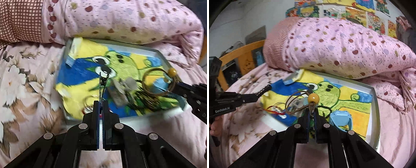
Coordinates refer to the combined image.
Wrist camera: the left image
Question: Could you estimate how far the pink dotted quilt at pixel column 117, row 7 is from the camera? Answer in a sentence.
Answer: The depth of the pink dotted quilt at pixel column 117, row 7 is 0.245 m.

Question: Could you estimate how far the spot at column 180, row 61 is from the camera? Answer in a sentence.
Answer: The depth of the spot at column 180, row 61 is 0.422 m.

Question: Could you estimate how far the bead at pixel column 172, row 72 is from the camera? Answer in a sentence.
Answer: The depth of the bead at pixel column 172, row 72 is 0.170 m.

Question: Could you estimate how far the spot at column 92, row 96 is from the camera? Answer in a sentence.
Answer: The depth of the spot at column 92, row 96 is 0.236 m.

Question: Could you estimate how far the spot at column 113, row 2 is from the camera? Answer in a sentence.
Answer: The depth of the spot at column 113, row 2 is 0.240 m.

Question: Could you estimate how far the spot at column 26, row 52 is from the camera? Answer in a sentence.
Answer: The depth of the spot at column 26, row 52 is 0.268 m.

